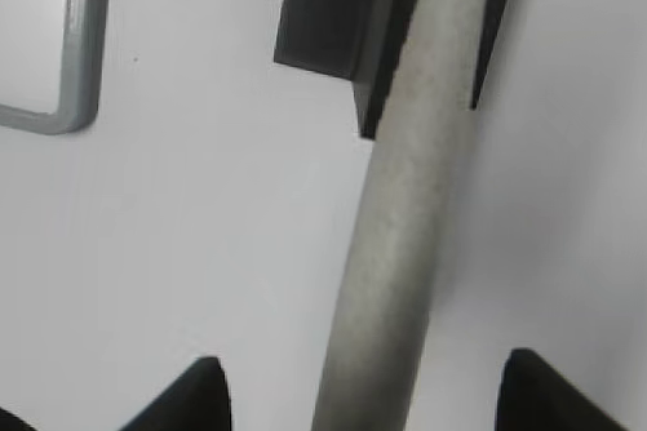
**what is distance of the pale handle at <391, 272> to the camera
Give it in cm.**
roughly 11.1 cm

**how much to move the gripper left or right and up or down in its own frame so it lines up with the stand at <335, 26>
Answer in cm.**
left by 0.9 cm, up by 6.0 cm

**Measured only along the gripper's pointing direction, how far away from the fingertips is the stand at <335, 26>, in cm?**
roughly 14.3 cm

